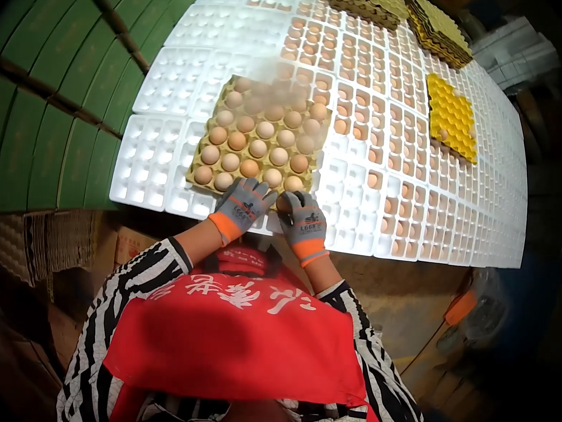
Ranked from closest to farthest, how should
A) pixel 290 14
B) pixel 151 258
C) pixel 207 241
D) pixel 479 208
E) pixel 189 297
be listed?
pixel 189 297 < pixel 151 258 < pixel 207 241 < pixel 290 14 < pixel 479 208

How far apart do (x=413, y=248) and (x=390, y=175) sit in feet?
0.811

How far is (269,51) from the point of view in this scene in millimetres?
524

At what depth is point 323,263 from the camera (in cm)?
42.2

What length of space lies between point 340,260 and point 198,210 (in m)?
1.045

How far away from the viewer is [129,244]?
66.7 cm

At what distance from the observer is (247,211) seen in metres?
0.390

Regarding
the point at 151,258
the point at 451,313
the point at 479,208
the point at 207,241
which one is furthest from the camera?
the point at 451,313

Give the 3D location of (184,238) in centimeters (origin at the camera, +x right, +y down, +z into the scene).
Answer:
(-16.6, 4.9, 35.2)

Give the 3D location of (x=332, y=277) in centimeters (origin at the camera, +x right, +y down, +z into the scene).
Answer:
(10.1, 13.1, 41.1)

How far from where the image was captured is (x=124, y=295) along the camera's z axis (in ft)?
0.780

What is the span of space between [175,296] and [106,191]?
0.423 metres

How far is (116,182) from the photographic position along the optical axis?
0.465 metres

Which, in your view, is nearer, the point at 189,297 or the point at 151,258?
the point at 189,297

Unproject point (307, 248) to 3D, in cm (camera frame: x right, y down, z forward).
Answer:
(5.2, 7.3, 42.1)

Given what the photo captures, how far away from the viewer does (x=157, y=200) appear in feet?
1.665

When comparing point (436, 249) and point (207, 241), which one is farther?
point (436, 249)

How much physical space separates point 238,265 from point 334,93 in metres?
0.515

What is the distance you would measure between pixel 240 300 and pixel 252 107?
0.422m

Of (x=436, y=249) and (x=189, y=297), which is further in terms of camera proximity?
(x=436, y=249)

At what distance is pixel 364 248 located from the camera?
55.9 cm

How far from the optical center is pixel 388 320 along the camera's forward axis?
150.1cm

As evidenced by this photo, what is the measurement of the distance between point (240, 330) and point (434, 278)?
220.3 centimetres
